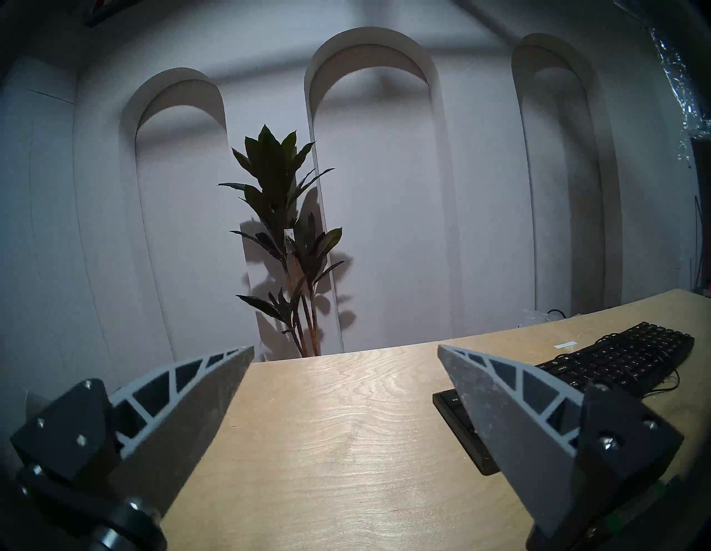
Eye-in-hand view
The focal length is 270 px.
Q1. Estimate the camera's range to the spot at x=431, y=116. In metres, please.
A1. The camera is 1.720 metres from the spot at x=431, y=116.

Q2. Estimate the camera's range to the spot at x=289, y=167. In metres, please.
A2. The camera is 1.358 metres from the spot at x=289, y=167.

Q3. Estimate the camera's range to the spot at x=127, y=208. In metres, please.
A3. The camera is 1.678 metres from the spot at x=127, y=208.

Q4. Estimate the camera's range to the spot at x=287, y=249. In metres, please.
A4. The camera is 1.476 metres from the spot at x=287, y=249.

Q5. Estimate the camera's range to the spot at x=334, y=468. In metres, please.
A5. The camera is 0.272 metres from the spot at x=334, y=468.

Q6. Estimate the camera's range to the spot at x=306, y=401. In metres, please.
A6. The camera is 0.397 metres from the spot at x=306, y=401.

